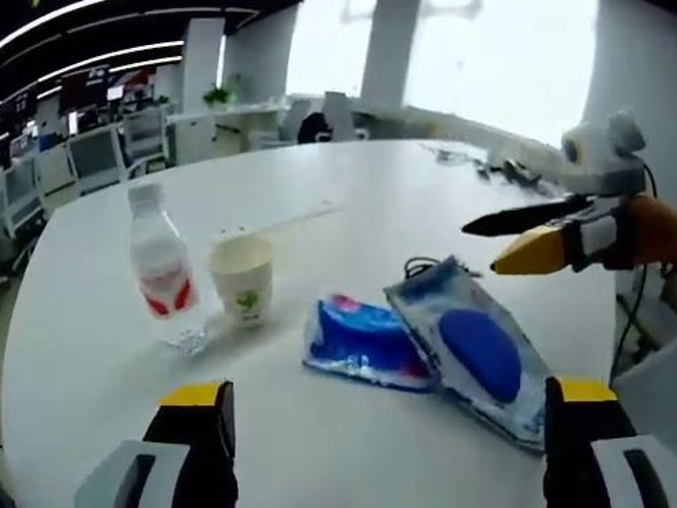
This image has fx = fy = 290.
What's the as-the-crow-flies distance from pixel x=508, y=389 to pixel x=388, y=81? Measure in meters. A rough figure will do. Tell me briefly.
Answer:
Taking depth into account, pixel x=508, y=389 and pixel x=388, y=81 are 3.2 m apart.
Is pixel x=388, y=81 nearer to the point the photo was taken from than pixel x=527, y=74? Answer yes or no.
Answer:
No.
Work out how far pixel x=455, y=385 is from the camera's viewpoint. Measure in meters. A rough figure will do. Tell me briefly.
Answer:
In camera coordinates, pixel x=455, y=385 has a depth of 0.2 m.
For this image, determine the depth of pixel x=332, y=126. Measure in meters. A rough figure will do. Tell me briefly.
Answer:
Pixel x=332, y=126 has a depth from the camera of 2.2 m.
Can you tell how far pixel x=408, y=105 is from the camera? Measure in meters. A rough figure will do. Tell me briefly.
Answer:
Pixel x=408, y=105 lies at roughly 2.6 m from the camera.
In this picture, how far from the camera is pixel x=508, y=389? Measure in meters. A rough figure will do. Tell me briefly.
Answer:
The z-distance from the camera to pixel x=508, y=389 is 0.2 m.
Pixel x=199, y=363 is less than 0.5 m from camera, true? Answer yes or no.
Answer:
Yes.
